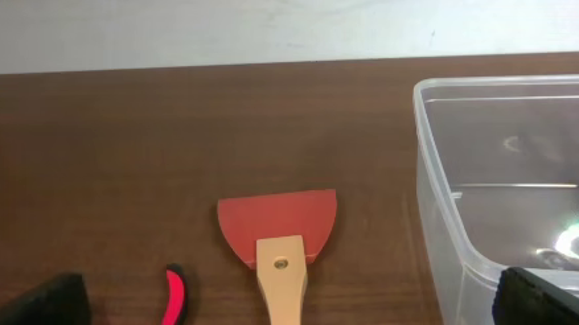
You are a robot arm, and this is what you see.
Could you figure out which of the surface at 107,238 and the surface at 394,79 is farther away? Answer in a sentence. Of the two, the surface at 107,238 and the surface at 394,79, the farther is the surface at 394,79.
